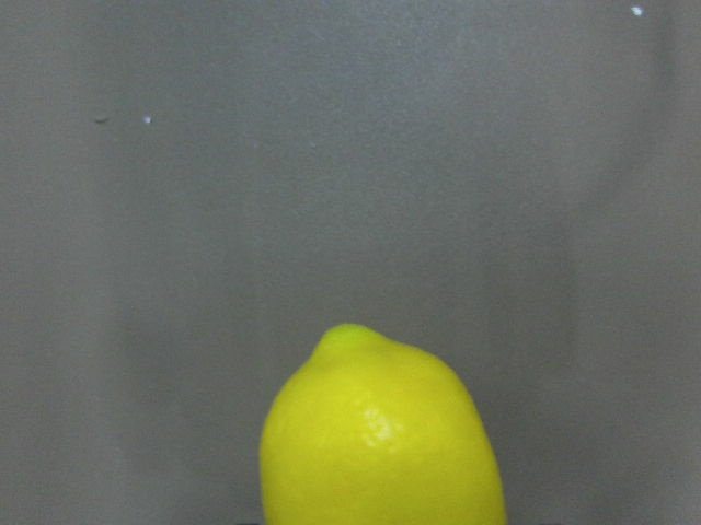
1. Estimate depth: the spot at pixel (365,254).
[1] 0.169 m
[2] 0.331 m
[1]
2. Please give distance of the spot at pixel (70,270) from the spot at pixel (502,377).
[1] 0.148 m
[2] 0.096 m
[1]
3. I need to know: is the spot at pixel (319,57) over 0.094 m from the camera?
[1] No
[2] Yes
[2]
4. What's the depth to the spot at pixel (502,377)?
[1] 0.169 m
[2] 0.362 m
[1]
